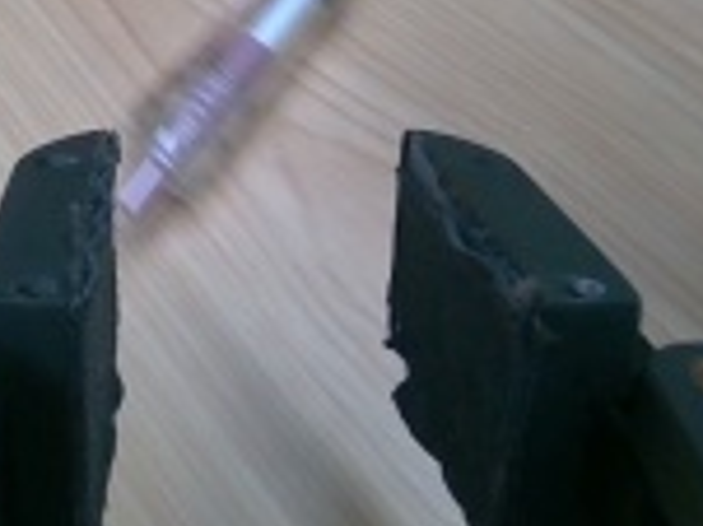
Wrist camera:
the surface at 547,165 depth (from camera)	162 millimetres
distance between the surface at 444,290 and the surface at 421,379	12 millimetres
sensor-to-surface at 267,216 distance	156 millimetres
proximity winner the surface at 616,6 vs the surface at 444,290	The surface at 444,290
more distant of the surface at 374,500 / the surface at 421,379	The surface at 374,500
the surface at 300,137 depth value	164 millimetres
